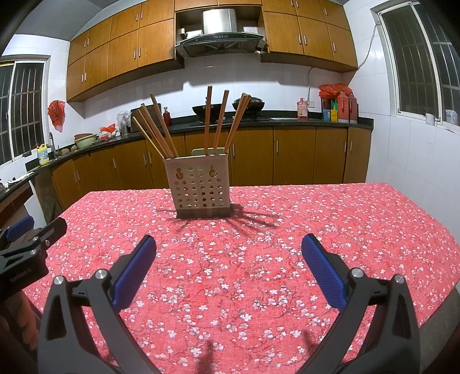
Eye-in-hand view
Input: Is the perforated utensil holder @ (198, 182) narrow enough for a 3 in grip?
A: Yes
B: No
Output: B
Input: Direction in the image for moving the perforated utensil holder @ (198, 182) to the red floral cloth @ (229, 297)? Choose up or down.
A: up
B: down
Output: B
Input: Against the perforated utensil holder @ (198, 182) as a reference, what is the depth of the red floral cloth @ (229, 297) relative to the camera? Choose farther or closer.
A: farther
B: closer
Output: B
